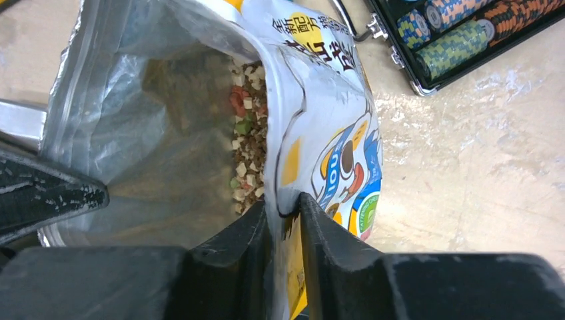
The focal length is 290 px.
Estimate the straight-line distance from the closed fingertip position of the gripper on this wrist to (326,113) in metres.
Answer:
0.057

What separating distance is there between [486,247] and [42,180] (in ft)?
1.670

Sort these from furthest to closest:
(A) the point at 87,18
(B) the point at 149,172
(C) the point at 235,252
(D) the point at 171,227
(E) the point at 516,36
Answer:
(E) the point at 516,36
(D) the point at 171,227
(B) the point at 149,172
(A) the point at 87,18
(C) the point at 235,252

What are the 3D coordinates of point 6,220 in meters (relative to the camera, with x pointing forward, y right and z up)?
(0.134, -0.132, -0.026)

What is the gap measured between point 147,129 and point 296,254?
0.433 feet

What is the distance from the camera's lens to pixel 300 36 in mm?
169

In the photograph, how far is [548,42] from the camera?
352mm

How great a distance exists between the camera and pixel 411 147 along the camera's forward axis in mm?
399

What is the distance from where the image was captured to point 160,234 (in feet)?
0.742

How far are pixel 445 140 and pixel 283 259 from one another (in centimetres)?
34.8

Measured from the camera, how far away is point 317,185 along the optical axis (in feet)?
0.531

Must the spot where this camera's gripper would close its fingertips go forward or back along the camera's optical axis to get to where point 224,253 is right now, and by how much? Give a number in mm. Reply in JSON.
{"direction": "back", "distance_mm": 74}

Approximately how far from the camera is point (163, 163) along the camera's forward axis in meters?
0.222

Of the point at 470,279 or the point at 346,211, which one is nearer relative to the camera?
the point at 470,279

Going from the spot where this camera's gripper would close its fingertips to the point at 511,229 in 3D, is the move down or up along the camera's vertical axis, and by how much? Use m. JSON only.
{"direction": "down", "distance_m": 0.067}

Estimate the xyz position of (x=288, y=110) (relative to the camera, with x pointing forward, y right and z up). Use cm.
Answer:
(11.9, 0.0, 2.2)

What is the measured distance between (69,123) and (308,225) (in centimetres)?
13.3

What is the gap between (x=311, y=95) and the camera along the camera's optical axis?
0.446 feet

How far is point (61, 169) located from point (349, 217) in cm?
18.1

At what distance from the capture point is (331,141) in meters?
0.164

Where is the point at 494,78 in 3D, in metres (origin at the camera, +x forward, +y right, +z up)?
(0.368, 0.265, 0.110)

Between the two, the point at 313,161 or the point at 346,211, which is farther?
the point at 346,211

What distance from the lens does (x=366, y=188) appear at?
0.770 feet

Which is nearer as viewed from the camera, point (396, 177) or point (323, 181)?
point (323, 181)

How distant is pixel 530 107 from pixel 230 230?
44.3cm

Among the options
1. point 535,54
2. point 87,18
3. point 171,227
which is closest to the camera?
point 87,18

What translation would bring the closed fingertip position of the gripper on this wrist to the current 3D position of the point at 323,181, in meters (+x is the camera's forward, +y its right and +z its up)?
(0.020, 0.023, 0.016)
